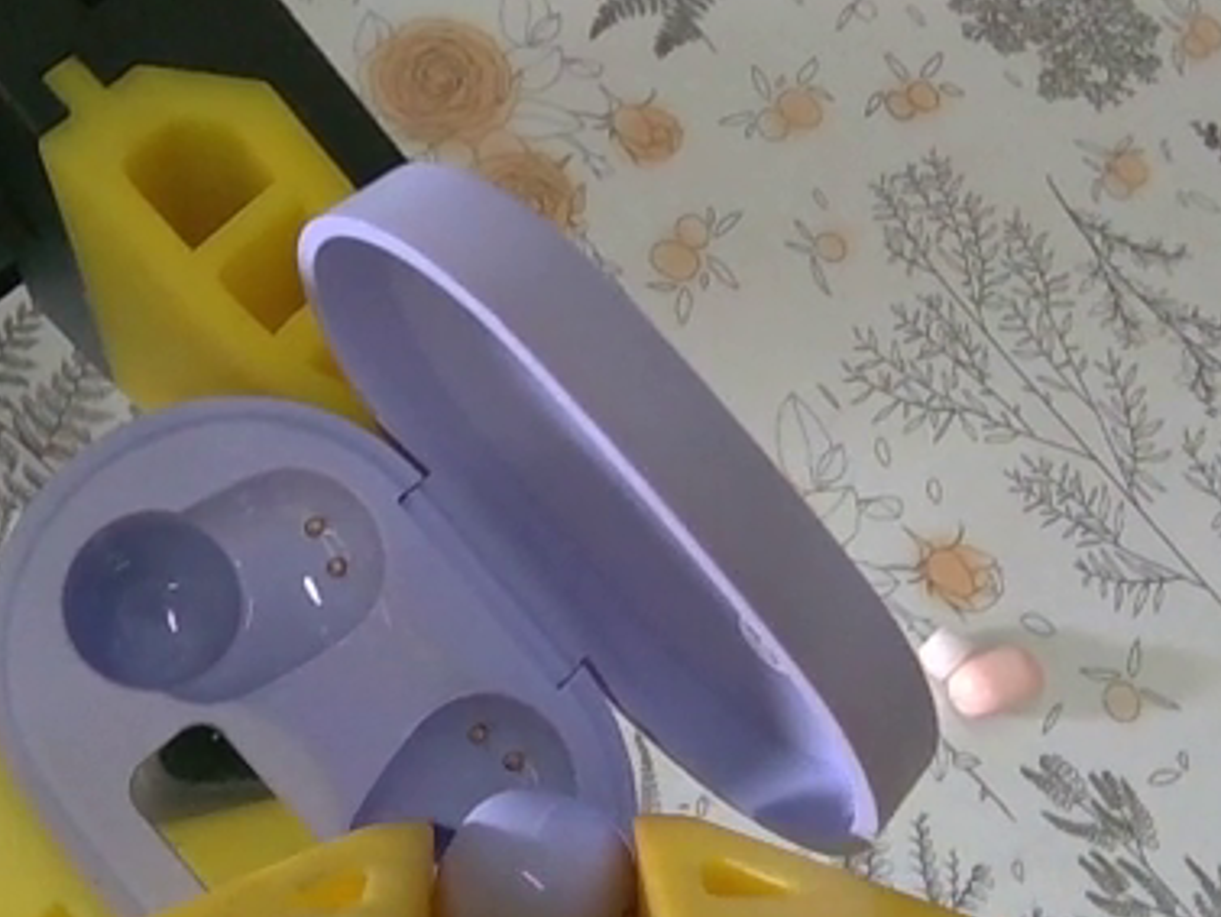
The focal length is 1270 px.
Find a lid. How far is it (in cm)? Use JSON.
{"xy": [552, 383], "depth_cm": 7.6}
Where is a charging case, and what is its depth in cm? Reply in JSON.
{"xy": [416, 614], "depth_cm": 10.4}
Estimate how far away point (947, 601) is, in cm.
30.3
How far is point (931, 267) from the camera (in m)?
0.34
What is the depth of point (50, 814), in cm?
9.5
